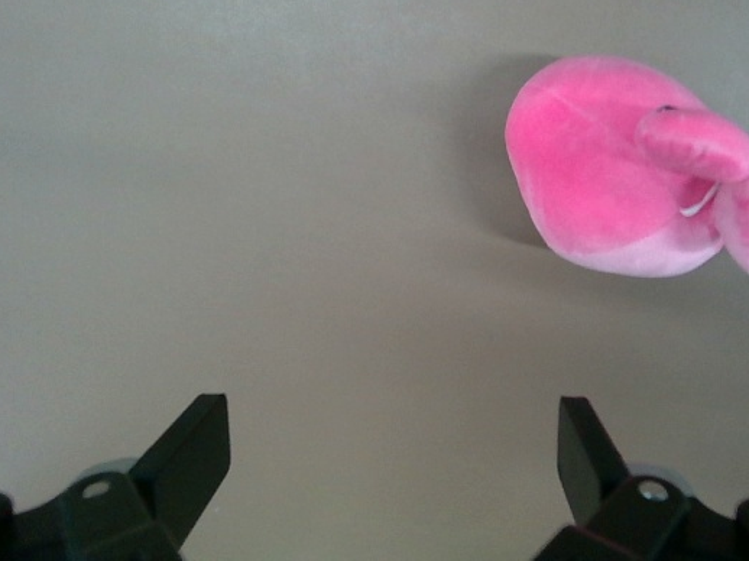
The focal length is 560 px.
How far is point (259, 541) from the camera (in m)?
0.60
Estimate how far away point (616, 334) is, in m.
0.51
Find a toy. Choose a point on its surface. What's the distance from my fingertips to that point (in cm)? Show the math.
Where the fingertips would meet: at (394, 432), depth ≈ 16.4 cm
Toy: at (628, 178), depth ≈ 33.3 cm
Ahead = object depth − fingertip depth = 33.3 − 16.4 = 16.9 cm
Right of the fingertips ≈ 12.9 cm
Down from the fingertips ≈ -8.7 cm
Straight-line distance = √(ahead² + right² + down²) = √(16.9² + 12.9² + (-8.7)²) = 23.0 cm
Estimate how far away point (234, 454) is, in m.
0.58
